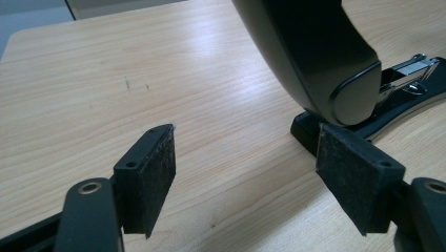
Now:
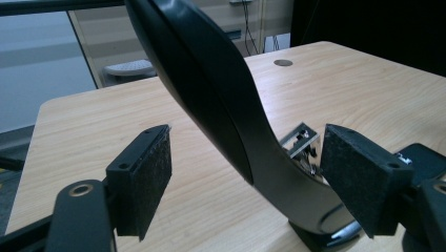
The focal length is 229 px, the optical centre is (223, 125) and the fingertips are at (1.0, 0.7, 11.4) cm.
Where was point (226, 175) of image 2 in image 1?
[222, 91]
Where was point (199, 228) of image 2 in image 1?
[189, 138]
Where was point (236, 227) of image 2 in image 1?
[229, 137]
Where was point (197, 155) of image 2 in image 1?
[187, 75]
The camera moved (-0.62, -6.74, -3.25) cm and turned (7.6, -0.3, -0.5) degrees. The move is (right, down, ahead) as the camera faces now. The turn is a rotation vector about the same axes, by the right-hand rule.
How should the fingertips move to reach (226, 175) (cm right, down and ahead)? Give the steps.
Same point in image 1: (222, 91)
Lens distortion: small
Corrected for the turn = (222, 91) rotated by (-7.6, 0.3, 0.5) degrees = (223, 122)
Shift in y = 122 - 175 = -53 px
Pixels from centre = 122 - 125 = -3 px
Depth = (focal length × move down - pixels from centre × move ahead) / shift = (229 × (-6.74) - (-3) × (-3.25)) / (-53) = (-1543.46 - 9.75) / (-53) = -1553.21 / (-53) = 29.3 cm
Right of the camera = (x - centre x) × depth / focal length = (226 - 223) × 29.3 / 229 = 0.4 cm
Down from the camera = (y - centre y) × depth / focal length = (175 - 125) × 29.3 / 229 = 6.4 cm
Offset = (right, down, depth) - fingertips = (0.4, 6.4, 29.3) - (1.0, 0.7, 11.4) = (-0.6, 5.7, 17.9) cm
Between the fingers? no
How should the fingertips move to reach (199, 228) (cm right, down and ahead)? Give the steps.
Same point in image 1: (189, 138)
Lens distortion: small
Corrected for the turn = (189, 138) rotated by (-7.6, 0.3, 0.5) degrees = (189, 169)
Shift in y = 169 - 228 = -59 px
Pixels from centre = 169 - 125 = 44 px
Depth = (focal length × move down - pixels from centre × move ahead) / shift = (229 × (-6.74) - 44 × (-3.25)) / (-59) = (-1543.46 - (-143)) / (-59) = -1400.46 / (-59) = 23.7 cm
Right of the camera = (x - centre x) × depth / focal length = (199 - 223) × 23.7 / 229 = -2.5 cm
Down from the camera = (y - centre y) × depth / focal length = (228 - 125) × 23.7 / 229 = 10.7 cm
Offset = (right, down, depth) - fingertips = (-2.5, 10.7, 23.7) - (1.0, 0.7, 11.4) = (-3.5, 10.0, 12.3) cm
Between the fingers? no
